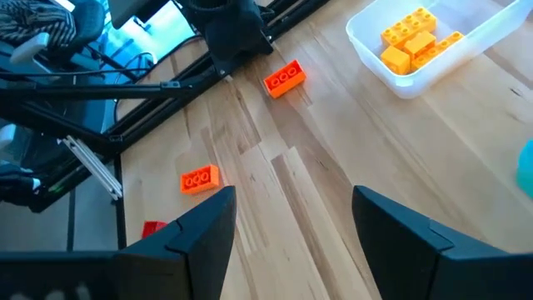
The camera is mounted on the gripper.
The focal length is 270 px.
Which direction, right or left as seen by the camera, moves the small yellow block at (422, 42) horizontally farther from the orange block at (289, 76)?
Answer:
Right
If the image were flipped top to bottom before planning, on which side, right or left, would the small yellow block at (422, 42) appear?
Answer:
Right
